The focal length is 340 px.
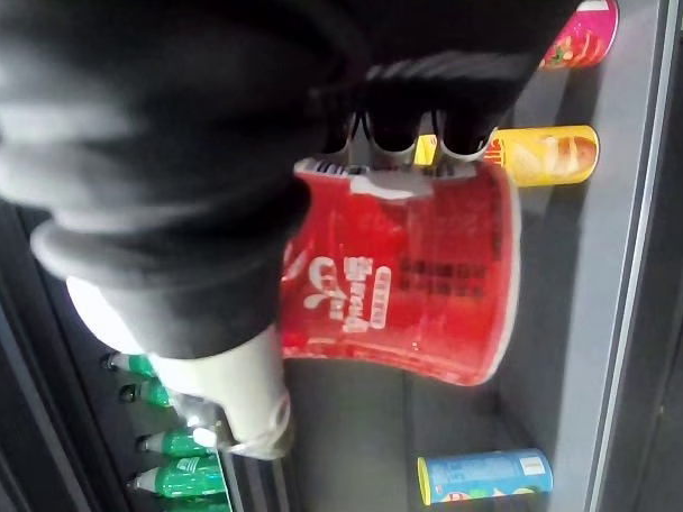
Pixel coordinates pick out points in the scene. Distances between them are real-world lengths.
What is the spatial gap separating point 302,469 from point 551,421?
0.51 metres

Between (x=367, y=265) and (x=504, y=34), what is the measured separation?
57mm

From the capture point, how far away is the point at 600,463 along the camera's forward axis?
1.475ft

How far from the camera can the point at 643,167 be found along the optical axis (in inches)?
14.36

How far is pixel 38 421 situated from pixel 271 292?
0.54 m

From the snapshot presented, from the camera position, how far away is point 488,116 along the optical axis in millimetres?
98

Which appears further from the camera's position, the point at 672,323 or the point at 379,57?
the point at 672,323

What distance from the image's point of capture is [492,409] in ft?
2.35

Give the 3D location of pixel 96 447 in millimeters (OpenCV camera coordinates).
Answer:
(-387, 302, 507)

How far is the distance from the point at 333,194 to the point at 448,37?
45 millimetres

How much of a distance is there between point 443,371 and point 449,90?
7.3cm

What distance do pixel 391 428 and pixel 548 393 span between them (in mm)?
322

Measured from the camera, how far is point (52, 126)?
4.3cm

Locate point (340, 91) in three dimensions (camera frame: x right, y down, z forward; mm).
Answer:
(0, -32, 68)

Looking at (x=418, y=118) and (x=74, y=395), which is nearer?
(x=418, y=118)

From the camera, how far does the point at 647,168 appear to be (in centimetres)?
36.2

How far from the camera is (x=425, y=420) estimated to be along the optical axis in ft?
2.35

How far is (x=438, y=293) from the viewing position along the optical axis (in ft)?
0.31

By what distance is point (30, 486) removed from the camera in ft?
1.25

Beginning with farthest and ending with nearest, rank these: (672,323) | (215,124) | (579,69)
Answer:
(672,323), (579,69), (215,124)

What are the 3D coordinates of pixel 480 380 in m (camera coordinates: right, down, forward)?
(0.040, 0.036, 0.098)

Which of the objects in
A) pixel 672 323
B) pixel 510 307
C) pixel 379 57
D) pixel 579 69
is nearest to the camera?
pixel 379 57

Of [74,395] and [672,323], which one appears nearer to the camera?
[74,395]
